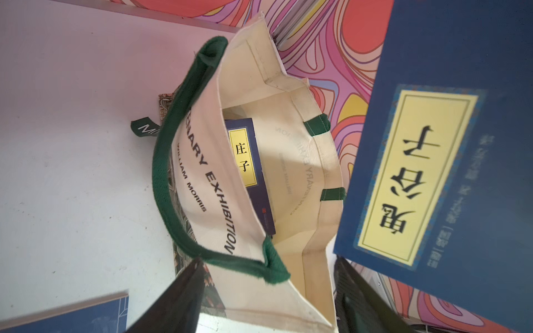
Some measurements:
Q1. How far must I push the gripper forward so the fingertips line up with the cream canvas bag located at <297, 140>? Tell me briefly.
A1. Close to 28.8 centimeters.

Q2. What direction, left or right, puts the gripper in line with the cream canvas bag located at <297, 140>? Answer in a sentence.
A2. I'm going with right.

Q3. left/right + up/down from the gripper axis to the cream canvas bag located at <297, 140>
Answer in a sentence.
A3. It's 6.0 centimeters right and 4.1 centimeters down.

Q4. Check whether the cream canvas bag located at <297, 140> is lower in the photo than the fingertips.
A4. No.

